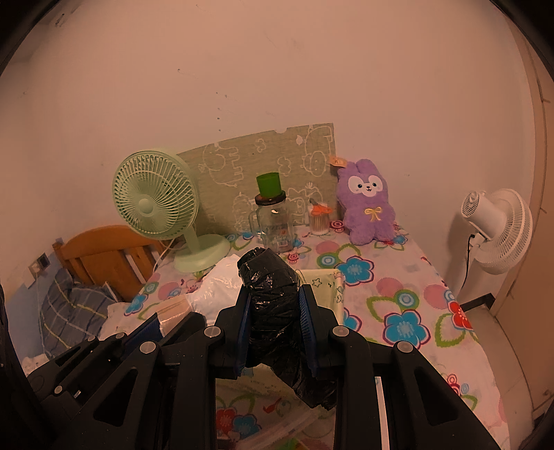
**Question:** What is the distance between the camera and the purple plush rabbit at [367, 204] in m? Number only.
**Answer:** 0.465

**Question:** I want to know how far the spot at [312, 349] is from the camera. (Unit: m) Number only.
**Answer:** 0.072

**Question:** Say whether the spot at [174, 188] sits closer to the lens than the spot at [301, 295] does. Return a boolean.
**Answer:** false

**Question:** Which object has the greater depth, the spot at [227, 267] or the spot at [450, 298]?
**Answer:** spot at [450, 298]

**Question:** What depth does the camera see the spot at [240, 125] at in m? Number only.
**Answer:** 0.512

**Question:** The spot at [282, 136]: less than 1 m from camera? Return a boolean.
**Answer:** true

